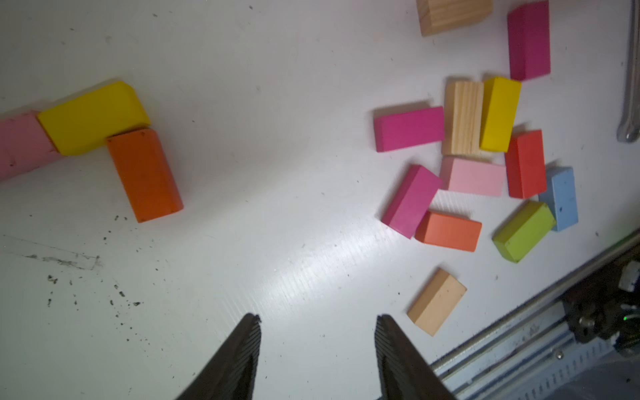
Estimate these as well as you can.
sideways move needed to align with the yellow block seen at 93,117?
1) 154 mm right
2) 154 mm left
2)
teleop check: sideways distance from claw to the orange block seen at 144,174?
1) 127 mm left
2) 127 mm right
1)
Operator here: in the gripper camera, should I jog up or down to aim at the orange block seen at 144,174?
1) down
2) up
2)
find the forward offset of the yellow block seen at 93,117 from the fingertips along the gripper's axis
1) 98 mm
2) 66 mm
3) 146 mm
1)
